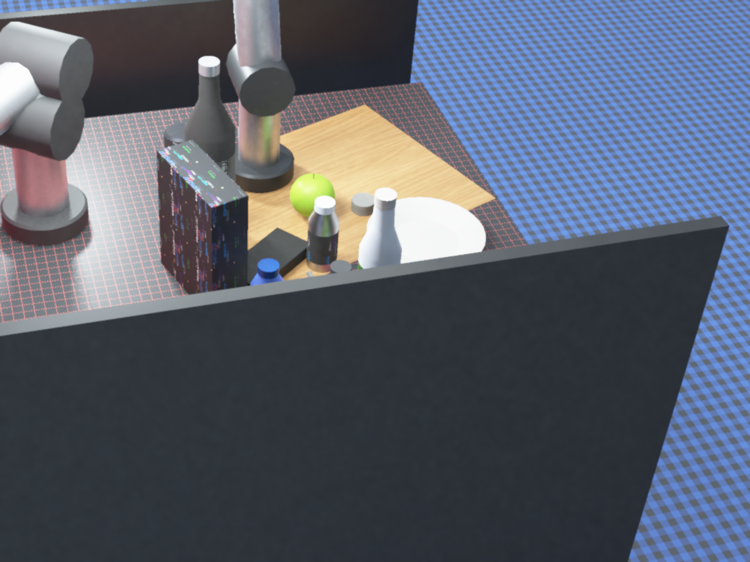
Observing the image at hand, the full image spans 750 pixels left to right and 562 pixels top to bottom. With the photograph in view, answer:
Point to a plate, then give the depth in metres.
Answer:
[435,229], 2.111 metres

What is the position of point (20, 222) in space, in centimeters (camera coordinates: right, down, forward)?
(-53.9, -9.0, 200.0)

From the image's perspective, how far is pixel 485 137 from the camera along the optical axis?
346.8cm

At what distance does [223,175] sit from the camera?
6.023 ft

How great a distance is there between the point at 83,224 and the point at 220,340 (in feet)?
2.32

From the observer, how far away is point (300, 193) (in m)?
2.08

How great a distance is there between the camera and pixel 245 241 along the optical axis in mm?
1851

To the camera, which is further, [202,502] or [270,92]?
[270,92]

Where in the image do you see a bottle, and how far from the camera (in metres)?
[322, 235], 1.967 metres

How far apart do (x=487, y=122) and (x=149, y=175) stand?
5.021 feet

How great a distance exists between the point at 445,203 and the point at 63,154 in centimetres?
61.2

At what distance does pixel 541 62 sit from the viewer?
380.0 centimetres

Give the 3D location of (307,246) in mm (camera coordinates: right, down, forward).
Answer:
(-103, -52, 2004)

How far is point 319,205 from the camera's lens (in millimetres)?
1947

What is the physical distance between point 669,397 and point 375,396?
0.43m

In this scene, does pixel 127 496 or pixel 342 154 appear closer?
pixel 127 496

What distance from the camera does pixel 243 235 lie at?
6.044ft

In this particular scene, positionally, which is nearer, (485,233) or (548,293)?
(548,293)

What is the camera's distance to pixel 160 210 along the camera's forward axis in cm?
193.5
